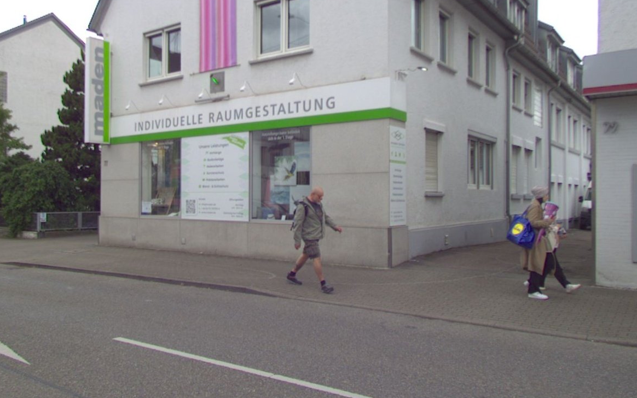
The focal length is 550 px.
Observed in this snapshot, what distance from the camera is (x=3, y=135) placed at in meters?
25.5

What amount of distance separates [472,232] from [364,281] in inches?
255

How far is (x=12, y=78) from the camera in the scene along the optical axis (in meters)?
30.5

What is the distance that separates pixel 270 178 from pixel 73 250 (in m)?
6.44

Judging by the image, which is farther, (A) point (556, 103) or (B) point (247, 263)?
(A) point (556, 103)

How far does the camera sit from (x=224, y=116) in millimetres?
13559

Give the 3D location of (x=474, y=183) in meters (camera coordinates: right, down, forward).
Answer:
(4.53, -0.46, 16.88)

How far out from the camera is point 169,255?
13985 millimetres

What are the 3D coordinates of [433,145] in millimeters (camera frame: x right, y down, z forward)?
(2738, -1278, 13750)

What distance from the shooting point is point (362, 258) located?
11.6m

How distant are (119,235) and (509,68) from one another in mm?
13587

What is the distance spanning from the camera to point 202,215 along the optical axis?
14001 mm

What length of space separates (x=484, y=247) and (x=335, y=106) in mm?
6261

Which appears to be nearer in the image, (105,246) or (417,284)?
(417,284)

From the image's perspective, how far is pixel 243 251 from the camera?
13.3 metres

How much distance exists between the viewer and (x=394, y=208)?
448 inches

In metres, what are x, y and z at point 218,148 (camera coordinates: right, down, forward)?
(-2.57, -1.24, 13.69)

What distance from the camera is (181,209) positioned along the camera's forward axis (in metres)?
15.6

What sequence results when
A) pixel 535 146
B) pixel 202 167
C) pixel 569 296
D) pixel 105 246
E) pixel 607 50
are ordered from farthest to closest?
pixel 535 146 > pixel 105 246 > pixel 202 167 > pixel 607 50 > pixel 569 296

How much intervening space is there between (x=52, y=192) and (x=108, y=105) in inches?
221

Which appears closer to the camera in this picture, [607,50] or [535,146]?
[607,50]

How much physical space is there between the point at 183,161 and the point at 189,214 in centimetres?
143

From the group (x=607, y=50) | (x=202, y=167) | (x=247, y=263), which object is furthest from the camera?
(x=202, y=167)
